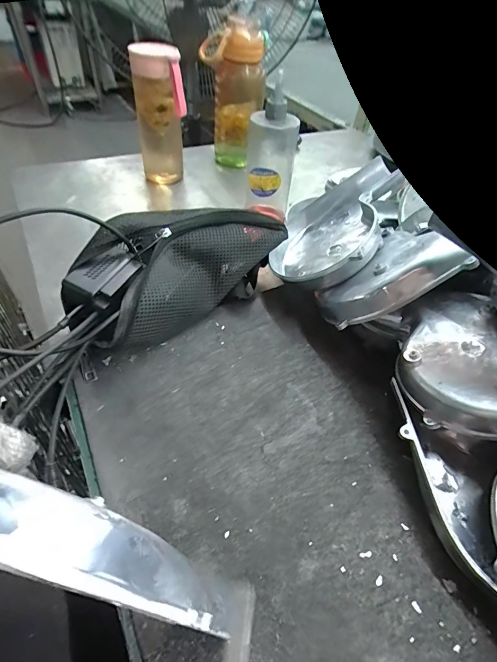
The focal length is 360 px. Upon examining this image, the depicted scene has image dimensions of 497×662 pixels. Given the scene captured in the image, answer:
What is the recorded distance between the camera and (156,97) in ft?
1.856

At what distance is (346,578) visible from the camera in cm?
26.6

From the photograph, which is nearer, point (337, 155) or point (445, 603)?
point (445, 603)

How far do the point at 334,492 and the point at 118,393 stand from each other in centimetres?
22.0

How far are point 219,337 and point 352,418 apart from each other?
167 mm

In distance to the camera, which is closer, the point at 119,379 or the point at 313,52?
the point at 119,379

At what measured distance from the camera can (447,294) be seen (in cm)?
37.4

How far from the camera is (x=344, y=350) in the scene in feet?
1.354

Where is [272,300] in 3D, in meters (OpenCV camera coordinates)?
(0.031, -0.039, 0.461)

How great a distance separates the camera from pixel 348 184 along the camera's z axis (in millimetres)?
476

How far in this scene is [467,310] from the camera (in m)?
0.354

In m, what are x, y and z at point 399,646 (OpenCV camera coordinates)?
(0.101, 0.211, 0.242)

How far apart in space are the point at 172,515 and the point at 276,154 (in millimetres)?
435

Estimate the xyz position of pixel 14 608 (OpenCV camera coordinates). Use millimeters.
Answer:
(-208, 247, 323)

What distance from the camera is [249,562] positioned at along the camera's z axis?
0.269 metres

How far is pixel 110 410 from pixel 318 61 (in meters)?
1.340

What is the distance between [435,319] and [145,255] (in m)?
0.301

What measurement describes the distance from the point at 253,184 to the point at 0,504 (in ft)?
1.458

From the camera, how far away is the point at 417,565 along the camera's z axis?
0.275 meters

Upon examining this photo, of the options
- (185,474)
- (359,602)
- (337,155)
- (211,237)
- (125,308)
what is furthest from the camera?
(337,155)

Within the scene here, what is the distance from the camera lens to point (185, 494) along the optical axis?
29.7 cm

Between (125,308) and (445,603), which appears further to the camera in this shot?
(125,308)

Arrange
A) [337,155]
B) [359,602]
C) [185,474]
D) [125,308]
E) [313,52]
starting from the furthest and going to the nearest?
[313,52] > [337,155] > [125,308] > [185,474] > [359,602]
